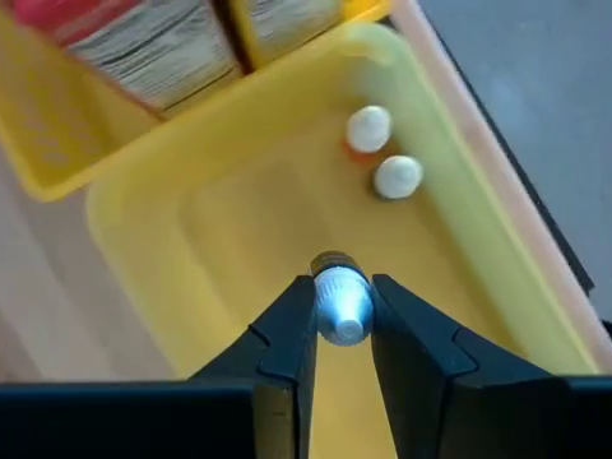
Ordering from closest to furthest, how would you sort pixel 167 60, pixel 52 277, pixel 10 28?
pixel 167 60 → pixel 10 28 → pixel 52 277

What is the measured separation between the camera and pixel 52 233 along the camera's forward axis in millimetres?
208

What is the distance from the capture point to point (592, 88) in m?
1.025

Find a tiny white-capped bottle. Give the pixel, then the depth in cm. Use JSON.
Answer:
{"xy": [341, 306], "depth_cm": 9.6}

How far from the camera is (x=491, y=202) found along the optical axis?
0.480 feet

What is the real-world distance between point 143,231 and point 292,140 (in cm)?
8.2

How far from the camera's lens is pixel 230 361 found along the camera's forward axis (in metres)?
0.063

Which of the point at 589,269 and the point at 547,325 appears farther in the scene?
the point at 589,269

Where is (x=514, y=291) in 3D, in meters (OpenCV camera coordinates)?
(0.086, 0.025, 0.169)

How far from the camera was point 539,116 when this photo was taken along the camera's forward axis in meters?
1.026

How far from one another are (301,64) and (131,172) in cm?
7.3

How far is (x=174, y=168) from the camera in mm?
173

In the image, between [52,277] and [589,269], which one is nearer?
[52,277]

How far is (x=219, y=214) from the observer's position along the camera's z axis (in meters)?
0.207

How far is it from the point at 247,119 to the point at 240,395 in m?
0.147

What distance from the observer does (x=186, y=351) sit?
0.581ft

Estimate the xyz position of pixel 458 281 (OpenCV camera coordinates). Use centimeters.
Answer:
(7.5, 2.5, 20.2)
